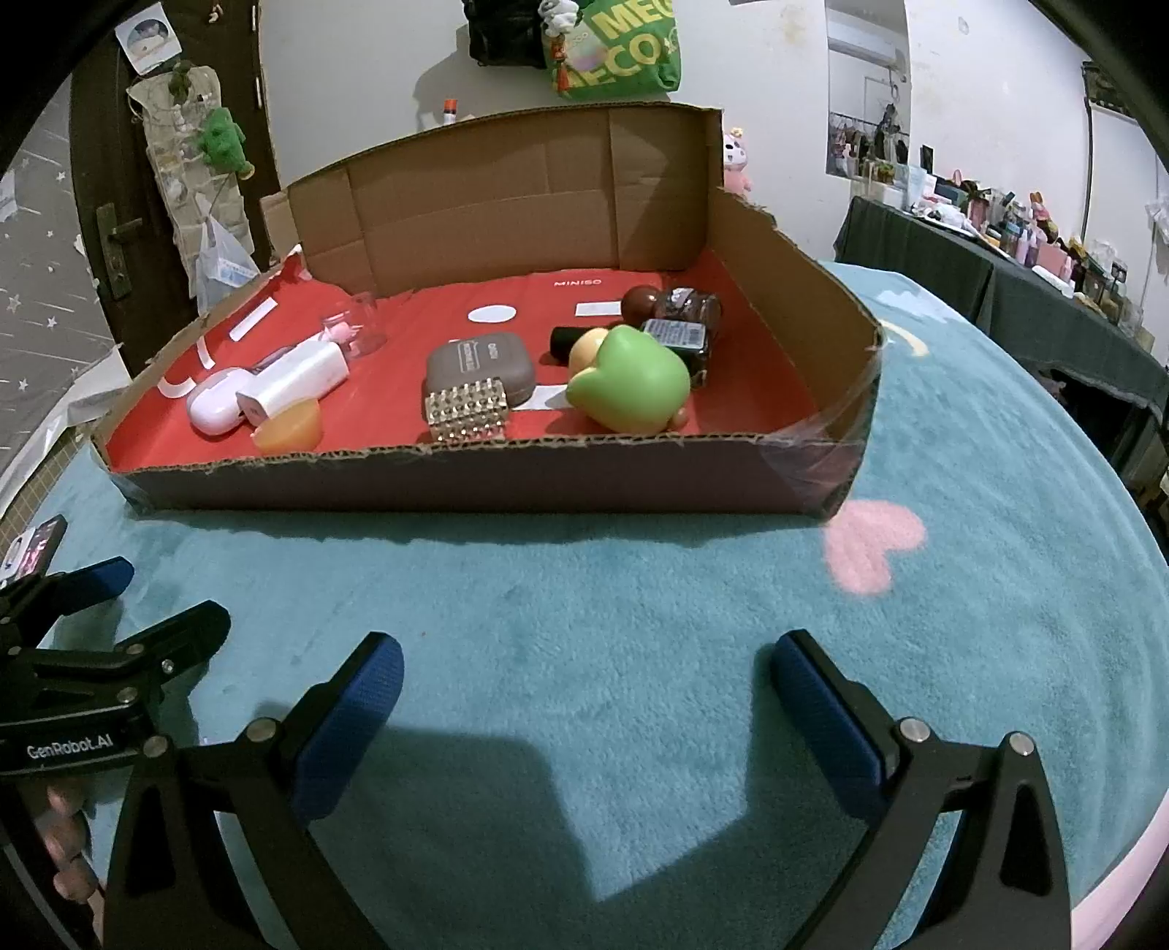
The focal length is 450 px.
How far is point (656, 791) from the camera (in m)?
0.088
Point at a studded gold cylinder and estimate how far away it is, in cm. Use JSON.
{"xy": [468, 417], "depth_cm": 15.8}
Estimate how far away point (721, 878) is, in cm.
7.1
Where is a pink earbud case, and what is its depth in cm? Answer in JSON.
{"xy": [212, 403], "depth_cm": 18.8}
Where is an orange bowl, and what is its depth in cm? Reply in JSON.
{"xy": [289, 428], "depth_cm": 16.7}
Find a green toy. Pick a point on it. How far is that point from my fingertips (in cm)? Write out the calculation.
Where the fingertips would meet: at (589, 630), depth ≈ 12.9 cm
Green toy: at (633, 384), depth ≈ 15.1 cm
Ahead = object depth − fingertip depth = 15.1 − 12.9 = 2.2 cm
Right of the fingertips ≈ 1.5 cm
Down from the fingertips ≈ -7.9 cm
Distance = √(ahead² + right² + down²) = √(2.2² + 1.5² + (-7.9)²) = 8.3 cm
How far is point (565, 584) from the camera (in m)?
0.131
